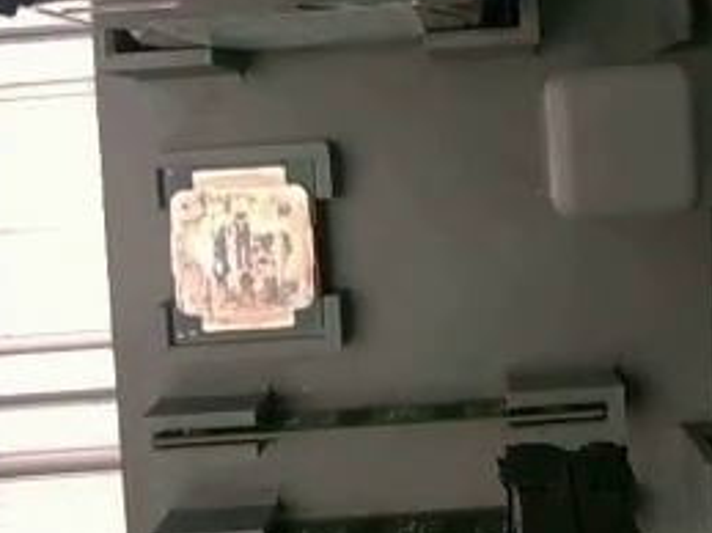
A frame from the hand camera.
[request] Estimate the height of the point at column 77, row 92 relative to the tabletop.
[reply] 0.0 centimeters
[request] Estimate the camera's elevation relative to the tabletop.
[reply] 35.1 centimeters
